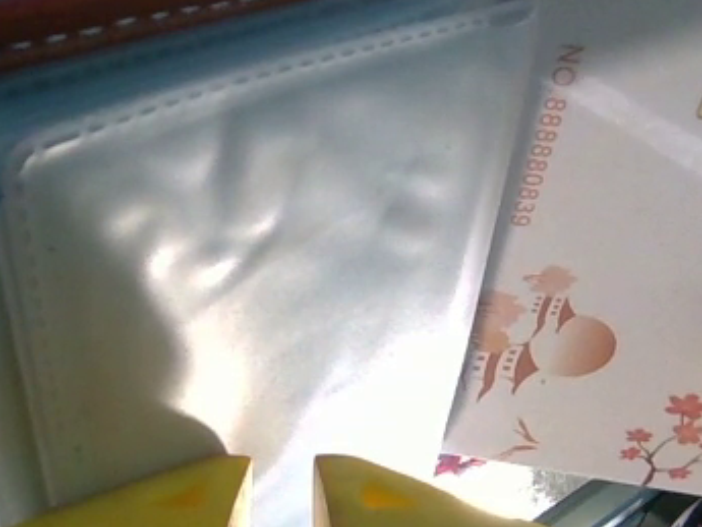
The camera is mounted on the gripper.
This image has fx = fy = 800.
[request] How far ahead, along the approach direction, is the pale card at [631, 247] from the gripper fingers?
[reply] 0.023 m.
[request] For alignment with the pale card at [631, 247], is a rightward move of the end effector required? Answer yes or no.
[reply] Yes.
